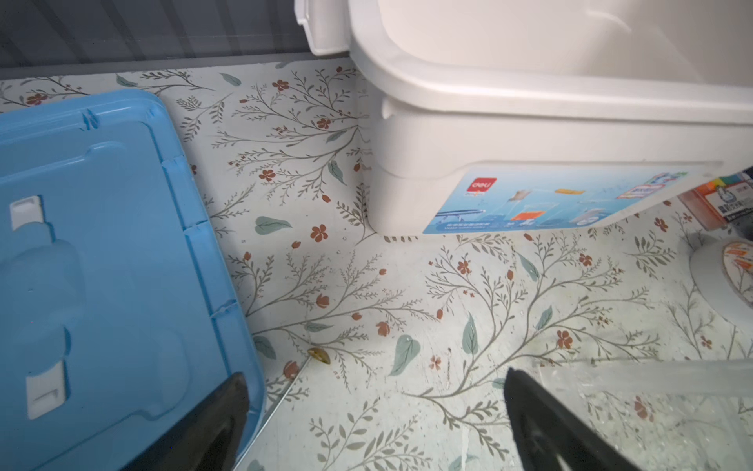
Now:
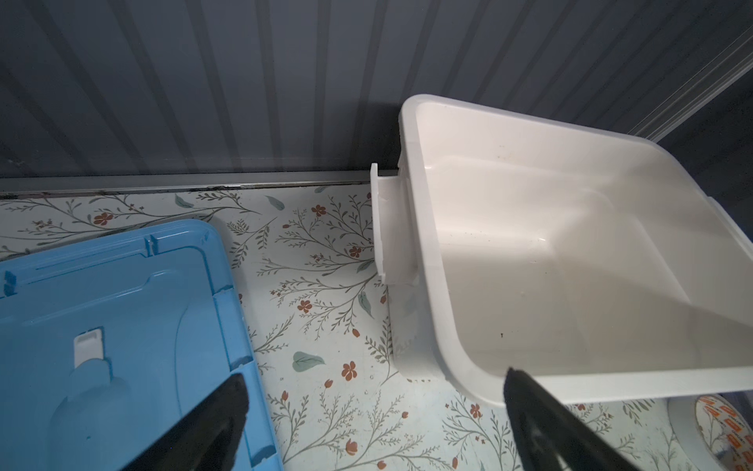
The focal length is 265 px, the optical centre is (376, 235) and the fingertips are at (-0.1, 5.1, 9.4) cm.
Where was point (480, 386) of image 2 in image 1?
[413, 69]
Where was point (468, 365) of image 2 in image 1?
[395, 49]
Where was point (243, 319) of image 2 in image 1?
[197, 187]
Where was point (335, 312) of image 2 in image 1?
[301, 180]
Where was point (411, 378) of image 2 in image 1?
[388, 235]
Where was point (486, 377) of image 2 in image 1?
[422, 61]
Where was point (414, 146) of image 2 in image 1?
out of view
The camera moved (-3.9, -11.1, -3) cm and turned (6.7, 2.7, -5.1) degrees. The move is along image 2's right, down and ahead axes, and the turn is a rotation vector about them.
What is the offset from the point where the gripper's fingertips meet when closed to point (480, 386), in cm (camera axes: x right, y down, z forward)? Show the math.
In image 1: (413, 69)
Lens distortion: small
Without the rotation = (413, 69) rotated by (-6.7, -2.7, 5.1) degrees = (411, 113)
Parallax in y = 113 - 386 = -273 px
Pixels from centre = 113 - 235 = -122 px
Depth = (focal length * move down - pixels from centre * move ahead) / parallax = (265 * (-11.1) - (-122) * (-3)) / (-273) = (-2941.5 - 366) / (-273) = -3307.5 / (-273) = 12.1 cm
Right of the camera: about 4.7 cm
Down from the camera: about 6.4 cm
Offset = (right, down, depth) - fingertips = (4.7, 6.4, 12.1) - (-0.1, 5.1, 9.4) = (4.8, 1.3, 2.7) cm
If I closed now, would that point be between the fingertips? no
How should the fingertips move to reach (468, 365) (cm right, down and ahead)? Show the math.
In image 1: (395, 49)
Lens distortion: small
Without the rotation = (395, 49) rotated by (-6.7, -2.7, 5.1) degrees = (396, 94)
Parallax in y = 94 - 365 = -271 px
Pixels from centre = 94 - 235 = -141 px
Depth = (focal length * move down - pixels from centre * move ahead) / parallax = (265 * (-11.1) - (-141) * (-3)) / (-271) = (-2941.5 - 423) / (-271) = -3364.5 / (-271) = 12.4 cm
Right of the camera: about 4.3 cm
Down from the camera: about 5.7 cm
Offset = (right, down, depth) - fingertips = (4.3, 5.7, 12.4) - (-0.1, 5.1, 9.4) = (4.4, 0.6, 3.0) cm
If I closed now, would that point be between the fingertips? no
